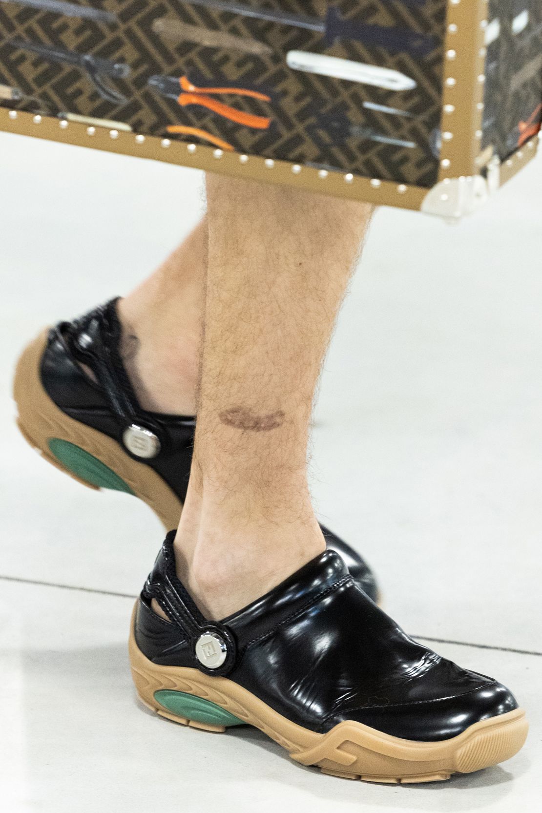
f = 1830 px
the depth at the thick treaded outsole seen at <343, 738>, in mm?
1236 mm
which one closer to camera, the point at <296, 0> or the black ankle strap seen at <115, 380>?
the point at <296, 0>
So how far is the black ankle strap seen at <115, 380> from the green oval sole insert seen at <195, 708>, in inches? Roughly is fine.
11 in
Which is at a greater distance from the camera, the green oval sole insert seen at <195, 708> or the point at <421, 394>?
the point at <421, 394>
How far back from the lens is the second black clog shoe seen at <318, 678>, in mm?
1268 mm
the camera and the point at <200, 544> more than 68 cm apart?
yes
